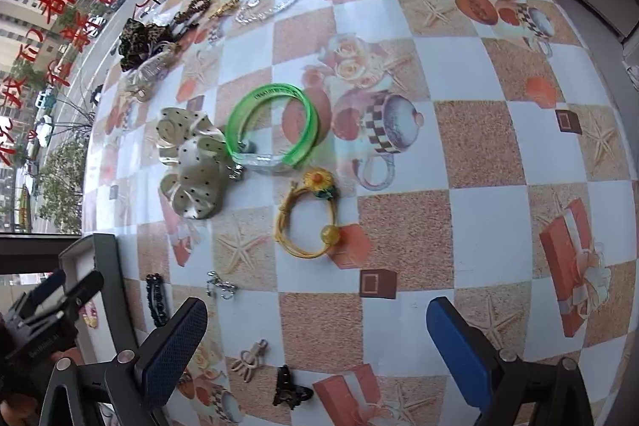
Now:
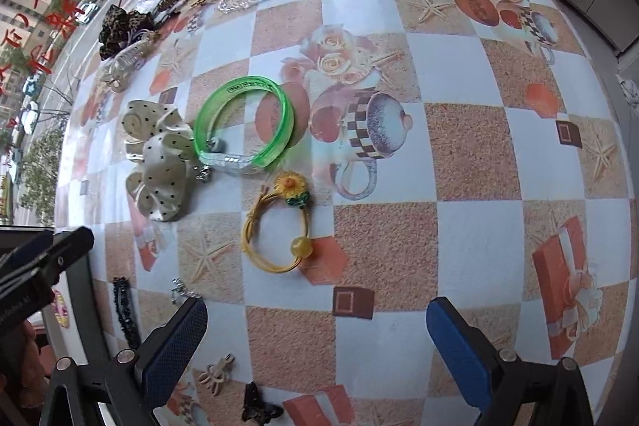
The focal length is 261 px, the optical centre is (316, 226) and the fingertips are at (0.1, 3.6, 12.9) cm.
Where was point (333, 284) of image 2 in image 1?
[359, 267]
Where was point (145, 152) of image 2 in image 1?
[180, 155]
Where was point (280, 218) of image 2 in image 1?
[309, 210]
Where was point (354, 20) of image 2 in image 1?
[365, 28]
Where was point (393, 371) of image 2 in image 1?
[416, 348]
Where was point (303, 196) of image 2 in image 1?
[329, 189]
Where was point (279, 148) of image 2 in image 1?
[306, 147]
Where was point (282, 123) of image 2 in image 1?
[307, 125]
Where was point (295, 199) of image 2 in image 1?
[323, 192]
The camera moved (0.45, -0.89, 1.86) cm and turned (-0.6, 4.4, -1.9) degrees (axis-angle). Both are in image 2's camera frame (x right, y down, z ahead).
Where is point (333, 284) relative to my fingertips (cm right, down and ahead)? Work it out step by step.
Same point in image 1: (359, 267)
Lens distortion: small
With the camera's turn undone = (359, 267) rotated by (0.6, -4.4, 1.9) degrees = (337, 265)
Shift in y = 265 - 284 = -19 px
Pixels from centre = 265 - 226 = 39 px
Depth = (focal length × move down - pixels from centre × move ahead) / shift = (261 × (-0.89) - 39 × 1.86) / (-19) = (-232.29 - 72.54) / (-19) = -304.83 / (-19) = 16.0 cm
Right of the camera = (x - centre x) × depth / focal length = (333 - 316) × 16.0 / 261 = 1.0 cm
Down from the camera = (y - centre y) × depth / focal length = (284 - 226) × 16.0 / 261 = 3.6 cm
Offset = (right, down, depth) - fingertips = (1.0, 3.6, 16.0) - (0.1, 3.6, 12.9) = (0.9, 0.0, 3.1) cm
Between the fingers? no
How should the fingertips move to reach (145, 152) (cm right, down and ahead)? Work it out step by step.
Same point in image 1: (180, 155)
Lens distortion: too large to triangulate
Depth ≈ 15.5 cm
Right of the camera ≈ -12.4 cm
Down from the camera ≈ -5.3 cm
Offset = (right, down, depth) - fingertips = (-12.4, -5.3, 15.5) - (0.1, 3.6, 12.9) = (-12.5, -8.9, 2.6) cm
Between the fingers? no
